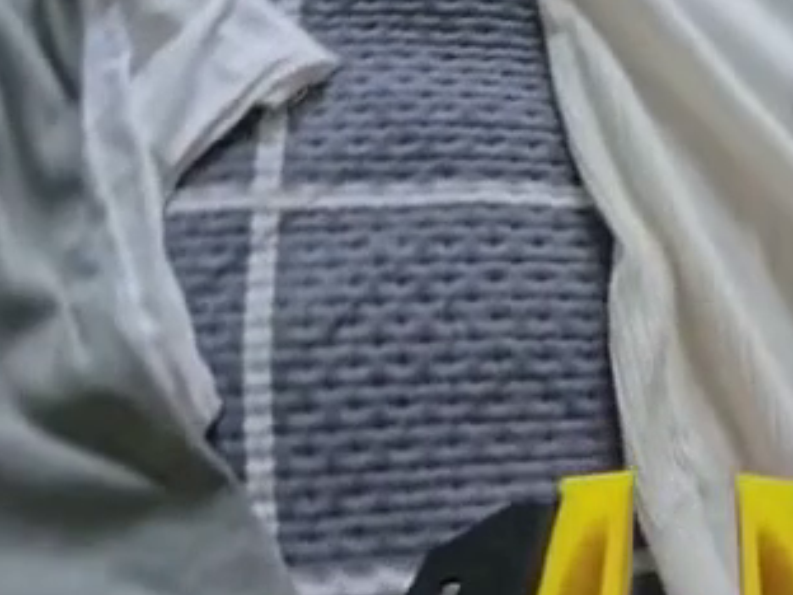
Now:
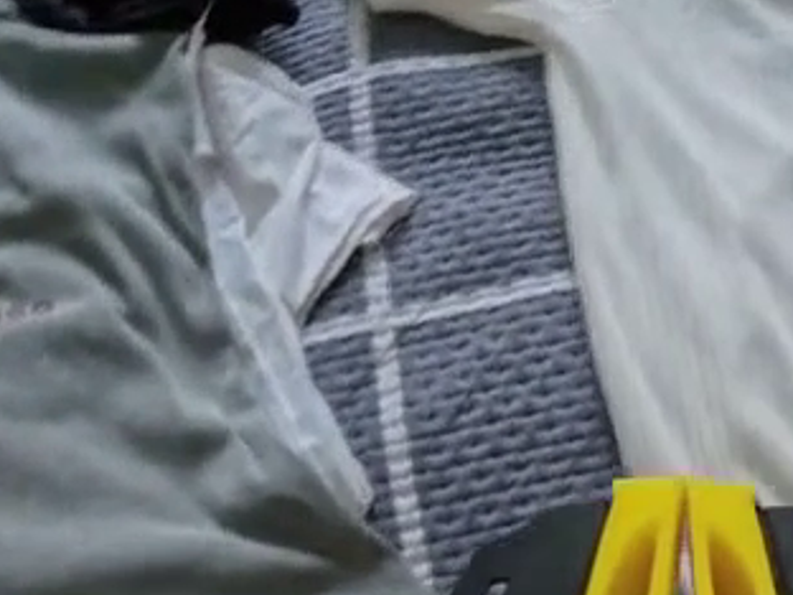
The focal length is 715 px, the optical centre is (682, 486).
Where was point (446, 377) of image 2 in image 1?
[331, 279]
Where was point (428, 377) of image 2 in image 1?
[310, 275]
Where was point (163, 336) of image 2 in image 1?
[4, 172]
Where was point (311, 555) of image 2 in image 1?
[132, 472]
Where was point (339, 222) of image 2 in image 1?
[240, 74]
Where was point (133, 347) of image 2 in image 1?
out of view
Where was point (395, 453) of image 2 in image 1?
[254, 361]
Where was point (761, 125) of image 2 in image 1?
[747, 70]
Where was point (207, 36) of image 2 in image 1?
out of view
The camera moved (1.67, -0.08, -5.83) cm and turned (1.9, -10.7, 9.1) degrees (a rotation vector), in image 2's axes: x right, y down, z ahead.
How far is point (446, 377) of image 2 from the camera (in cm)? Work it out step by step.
Same point in image 1: (331, 279)
Lens distortion: too large to triangulate
Depth ≈ 35.2 cm
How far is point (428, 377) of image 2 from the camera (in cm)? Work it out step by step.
Same point in image 1: (310, 275)
Lens distortion: too large to triangulate
Depth ≈ 35.2 cm
